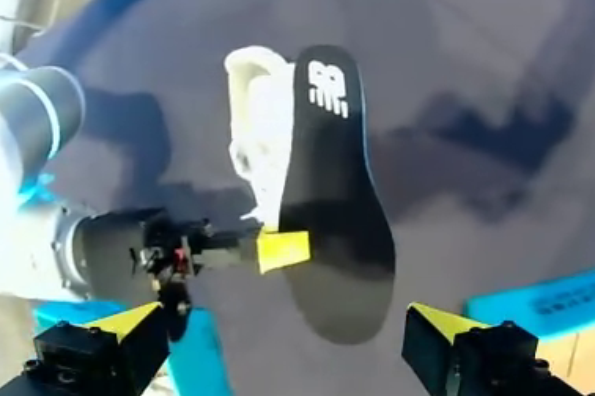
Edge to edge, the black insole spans 0.069 meters.
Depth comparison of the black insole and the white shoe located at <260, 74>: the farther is the white shoe.
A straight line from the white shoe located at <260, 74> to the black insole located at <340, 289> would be 0.255 meters long.
